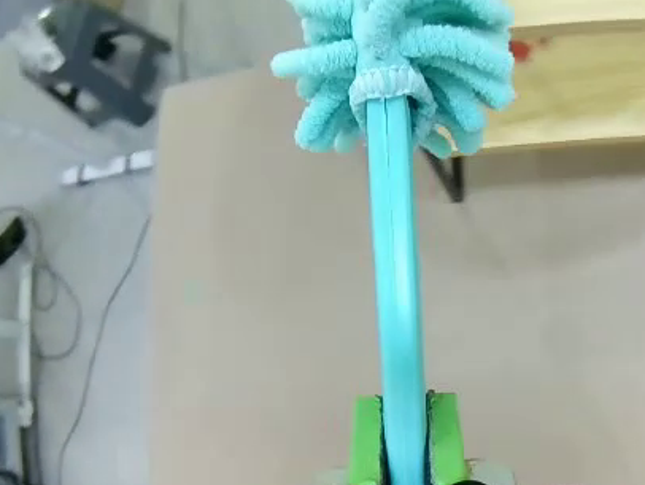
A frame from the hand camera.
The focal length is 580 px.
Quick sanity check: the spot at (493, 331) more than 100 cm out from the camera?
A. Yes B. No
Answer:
B
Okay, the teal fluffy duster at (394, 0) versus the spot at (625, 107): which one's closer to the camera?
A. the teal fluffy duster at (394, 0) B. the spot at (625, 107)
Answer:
A
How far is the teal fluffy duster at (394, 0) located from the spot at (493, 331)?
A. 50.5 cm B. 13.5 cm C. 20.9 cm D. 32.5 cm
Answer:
A
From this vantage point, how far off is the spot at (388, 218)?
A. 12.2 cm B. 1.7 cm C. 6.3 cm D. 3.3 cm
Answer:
A
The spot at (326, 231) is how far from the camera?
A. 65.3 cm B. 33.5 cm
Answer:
A
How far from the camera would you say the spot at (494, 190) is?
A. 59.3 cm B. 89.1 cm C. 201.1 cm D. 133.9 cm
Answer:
A
